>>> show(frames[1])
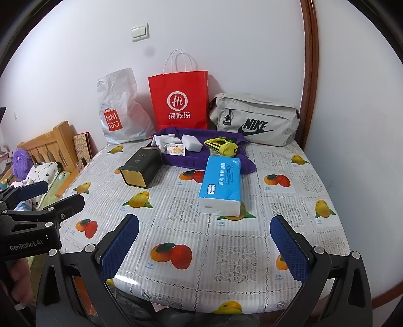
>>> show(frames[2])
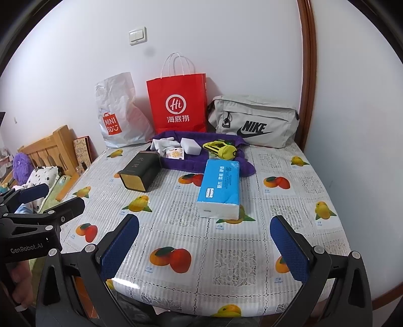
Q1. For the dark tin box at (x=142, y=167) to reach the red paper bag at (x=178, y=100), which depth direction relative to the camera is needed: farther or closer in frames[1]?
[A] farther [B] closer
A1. [A] farther

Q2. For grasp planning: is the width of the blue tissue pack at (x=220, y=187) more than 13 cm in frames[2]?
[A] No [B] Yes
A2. [A] No

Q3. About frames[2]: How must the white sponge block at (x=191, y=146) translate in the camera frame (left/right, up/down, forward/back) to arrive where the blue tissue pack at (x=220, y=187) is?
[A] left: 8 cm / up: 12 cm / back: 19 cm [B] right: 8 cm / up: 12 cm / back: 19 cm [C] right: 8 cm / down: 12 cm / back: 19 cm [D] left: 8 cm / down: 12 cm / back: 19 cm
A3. [C] right: 8 cm / down: 12 cm / back: 19 cm

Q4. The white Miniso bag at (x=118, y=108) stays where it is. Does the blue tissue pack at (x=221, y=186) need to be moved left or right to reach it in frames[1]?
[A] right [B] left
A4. [B] left

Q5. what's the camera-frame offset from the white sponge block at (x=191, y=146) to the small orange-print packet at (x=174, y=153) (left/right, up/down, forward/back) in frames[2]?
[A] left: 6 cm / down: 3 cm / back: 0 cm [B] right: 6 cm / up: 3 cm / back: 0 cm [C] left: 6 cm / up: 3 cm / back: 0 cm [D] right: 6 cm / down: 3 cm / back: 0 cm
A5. [A] left: 6 cm / down: 3 cm / back: 0 cm

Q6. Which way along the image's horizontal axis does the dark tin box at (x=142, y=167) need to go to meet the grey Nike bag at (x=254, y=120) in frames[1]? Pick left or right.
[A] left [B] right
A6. [B] right

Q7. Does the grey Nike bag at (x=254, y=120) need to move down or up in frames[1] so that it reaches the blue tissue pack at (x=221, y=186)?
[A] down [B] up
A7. [A] down

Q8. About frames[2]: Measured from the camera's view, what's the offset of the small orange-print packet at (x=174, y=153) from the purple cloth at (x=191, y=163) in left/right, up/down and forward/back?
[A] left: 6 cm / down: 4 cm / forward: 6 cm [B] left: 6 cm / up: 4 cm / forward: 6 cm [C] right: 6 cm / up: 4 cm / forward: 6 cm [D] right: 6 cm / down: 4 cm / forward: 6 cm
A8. [B] left: 6 cm / up: 4 cm / forward: 6 cm

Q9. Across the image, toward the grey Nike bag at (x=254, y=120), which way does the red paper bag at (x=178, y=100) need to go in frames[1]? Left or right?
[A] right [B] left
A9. [A] right

